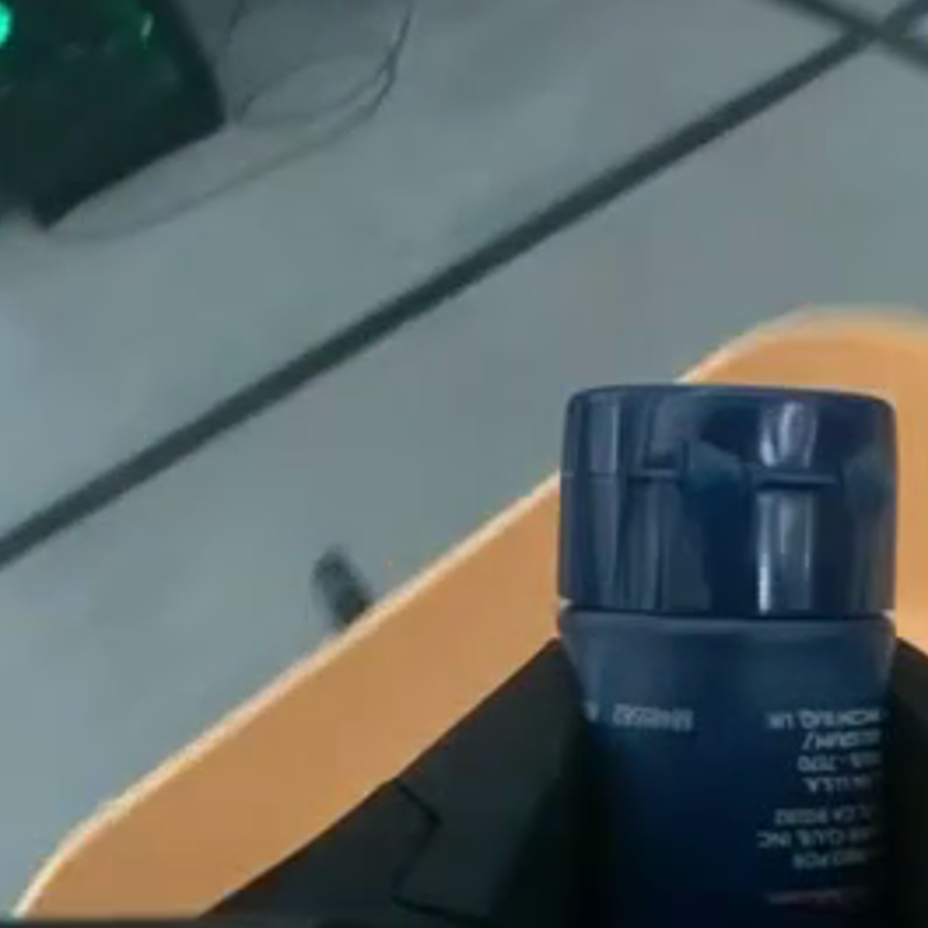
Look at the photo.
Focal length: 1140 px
real length of the round dark blue cap: 3cm
